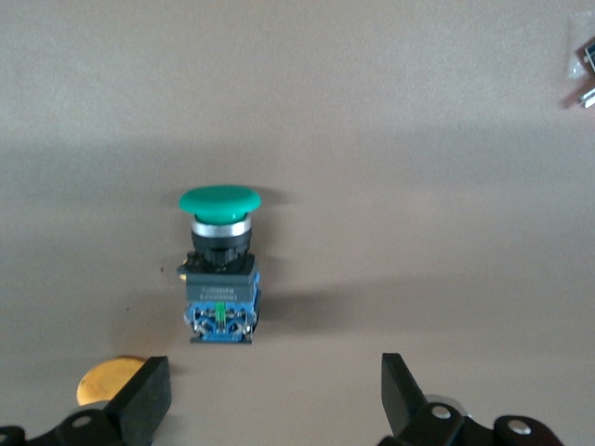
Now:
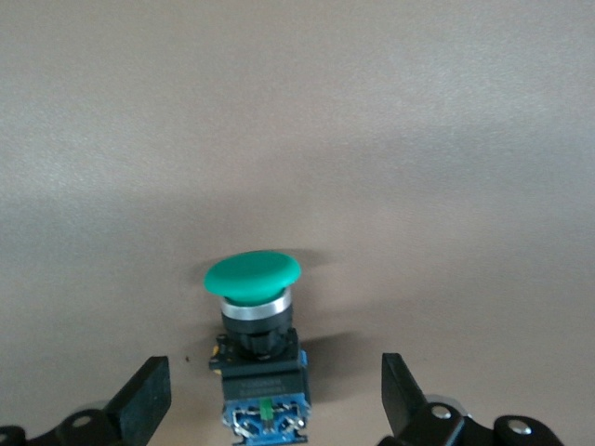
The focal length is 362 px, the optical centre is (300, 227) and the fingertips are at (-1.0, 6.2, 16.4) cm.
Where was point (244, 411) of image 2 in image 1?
[202, 311]
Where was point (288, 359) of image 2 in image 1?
[242, 274]
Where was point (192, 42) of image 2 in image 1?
out of view
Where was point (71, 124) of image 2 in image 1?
[77, 53]
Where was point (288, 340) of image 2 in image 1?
[245, 261]
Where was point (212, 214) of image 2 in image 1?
[194, 149]
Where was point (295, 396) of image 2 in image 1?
[244, 305]
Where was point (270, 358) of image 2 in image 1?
[226, 270]
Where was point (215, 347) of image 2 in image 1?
[184, 260]
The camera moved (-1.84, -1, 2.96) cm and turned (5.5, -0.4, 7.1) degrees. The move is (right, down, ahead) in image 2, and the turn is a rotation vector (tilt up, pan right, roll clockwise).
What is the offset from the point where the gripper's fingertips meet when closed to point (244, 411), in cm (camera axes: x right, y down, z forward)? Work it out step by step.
Match in image 1: (202, 311)
Lens distortion: small
With the camera's turn undone = (202, 311) rotated by (-5.5, 0.4, -7.1) degrees = (216, 360)
Shift in y = 360 − 411 = -51 px
Pixels from centre = 360 − 227 = 133 px
Depth = (focal length × move down − pixels from centre × move ahead) / shift = (362 × (-1) − 133 × 2.96) / (-51) = (-362 − 393.68) / (-51) = -755.68 / (-51) = 14.8 cm
Right of the camera = (x − centre x) × depth / focal length = (244 − 300) × 14.8 / 362 = -2.3 cm
Down from the camera = (y − centre y) × depth / focal length = (411 − 227) × 14.8 / 362 = 7.5 cm
Offset = (right, down, depth) − fingertips = (-2.3, 7.5, 14.8) − (-1.0, 6.2, 16.4) = (-1.3, 1.3, -1.6) cm
Between the fingers? maybe
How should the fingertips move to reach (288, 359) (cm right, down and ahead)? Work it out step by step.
Match in image 1: (242, 274)
Lens distortion: small
With the camera's turn undone = (242, 274) rotated by (-5.5, 0.4, -7.1) degrees = (252, 317)
Shift in y = 317 − 359 = -42 px
Pixels from centre = 317 − 227 = 90 px
Depth = (focal length × move down − pixels from centre × move ahead) / shift = (362 × (-1) − 90 × 2.96) / (-42) = (-362 − 266.4) / (-42) = -628.4 / (-42) = 15.0 cm
Right of the camera = (x − centre x) × depth / focal length = (288 − 300) × 15.0 / 362 = -0.5 cm
Down from the camera = (y − centre y) × depth / focal length = (359 − 227) × 15.0 / 362 = 5.5 cm
Offset = (right, down, depth) − fingertips = (-0.5, 5.5, 15.0) − (-1.0, 6.2, 16.4) = (0.5, -0.7, -1.4) cm
Between the fingers? yes
